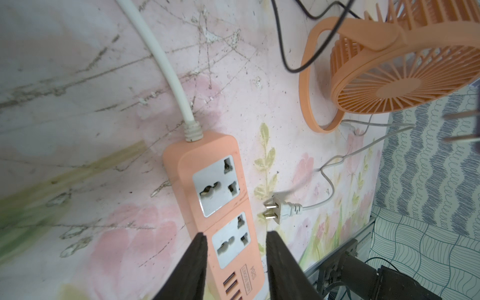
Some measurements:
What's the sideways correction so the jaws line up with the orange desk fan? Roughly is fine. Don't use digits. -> right by fifteen centimetres
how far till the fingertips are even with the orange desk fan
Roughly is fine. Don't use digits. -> eleven centimetres
